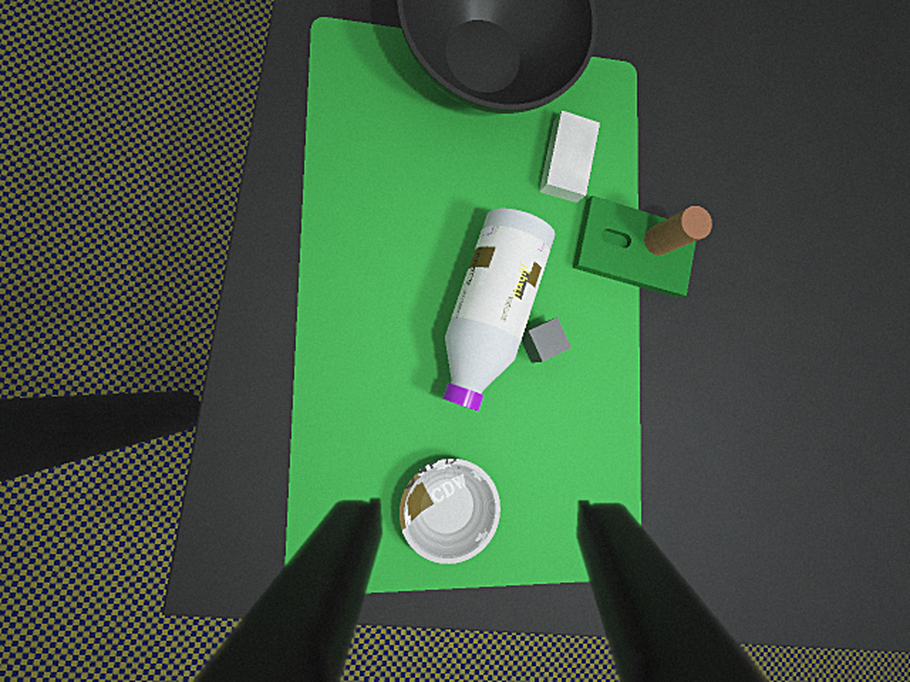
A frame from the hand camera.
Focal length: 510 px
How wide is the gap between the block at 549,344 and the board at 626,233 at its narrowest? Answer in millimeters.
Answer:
approx. 55 millimetres
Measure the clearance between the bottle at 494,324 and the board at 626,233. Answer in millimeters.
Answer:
approx. 35 millimetres
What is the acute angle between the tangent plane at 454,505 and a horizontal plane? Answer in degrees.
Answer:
approx. 0°
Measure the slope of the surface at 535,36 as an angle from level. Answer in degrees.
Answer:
approx. 43°
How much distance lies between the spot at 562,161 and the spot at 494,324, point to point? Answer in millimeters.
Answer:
approx. 170 millimetres
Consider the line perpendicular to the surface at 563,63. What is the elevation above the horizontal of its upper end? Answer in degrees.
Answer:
approx. 35°
